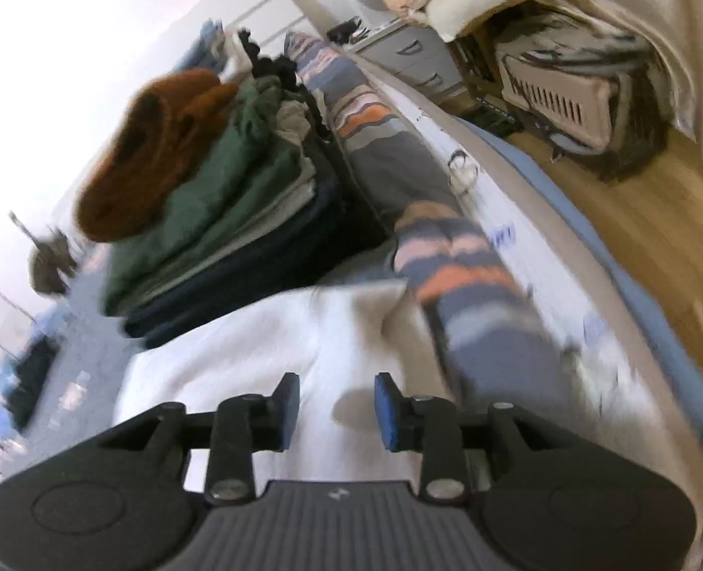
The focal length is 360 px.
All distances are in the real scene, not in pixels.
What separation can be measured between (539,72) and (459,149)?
1.820 ft

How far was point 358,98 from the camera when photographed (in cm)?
54.9

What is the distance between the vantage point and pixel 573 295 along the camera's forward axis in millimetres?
205

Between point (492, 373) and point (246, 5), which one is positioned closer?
point (492, 373)

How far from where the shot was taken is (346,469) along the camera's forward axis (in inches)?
5.13

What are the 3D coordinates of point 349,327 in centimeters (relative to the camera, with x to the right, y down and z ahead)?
(-0.1, 2.3, 20.1)

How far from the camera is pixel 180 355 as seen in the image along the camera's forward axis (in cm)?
25.0

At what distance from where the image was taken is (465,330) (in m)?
0.22

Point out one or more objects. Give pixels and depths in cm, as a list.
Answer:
- striped blanket [446, 260]: 25.9 cm

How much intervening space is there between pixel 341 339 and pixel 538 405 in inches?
4.39

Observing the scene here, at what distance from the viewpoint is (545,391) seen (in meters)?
0.17

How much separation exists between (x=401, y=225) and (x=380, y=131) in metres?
0.20

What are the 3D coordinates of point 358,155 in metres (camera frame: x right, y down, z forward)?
(0.009, -0.155, 0.426)

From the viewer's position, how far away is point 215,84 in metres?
0.33

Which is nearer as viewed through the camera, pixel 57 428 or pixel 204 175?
pixel 204 175

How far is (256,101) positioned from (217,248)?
120 mm

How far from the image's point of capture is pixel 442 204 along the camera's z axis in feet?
1.02

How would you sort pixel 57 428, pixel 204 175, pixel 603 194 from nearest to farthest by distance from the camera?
1. pixel 204 175
2. pixel 57 428
3. pixel 603 194
